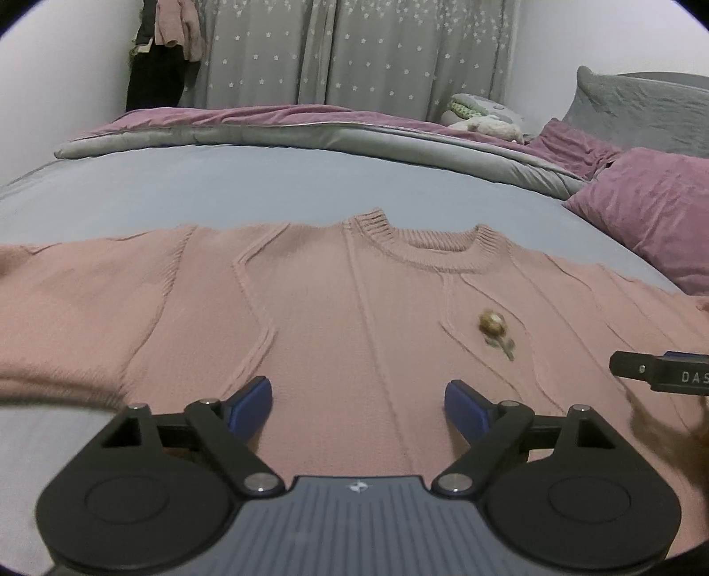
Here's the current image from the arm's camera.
1. What distance is there between pixel (572,277) and pixel (316,426) (centimeters)? Number only.
34
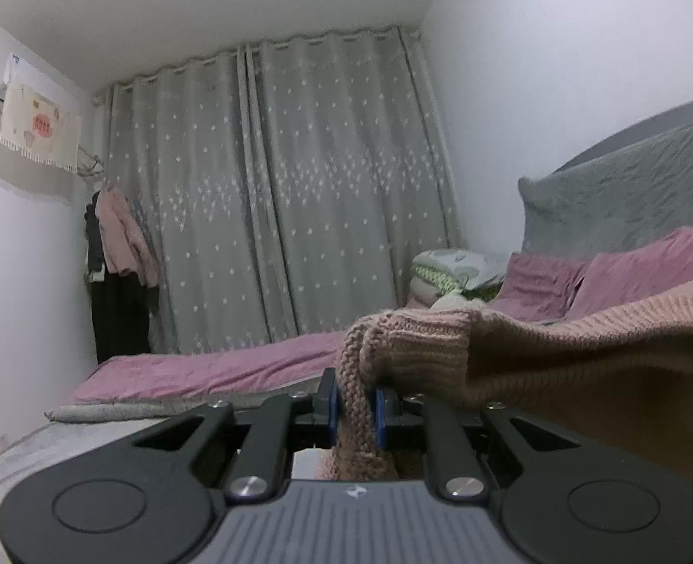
2. What distance is there between pixel (207,171) and pixel (210,258) (centimeters)? Number only.
63
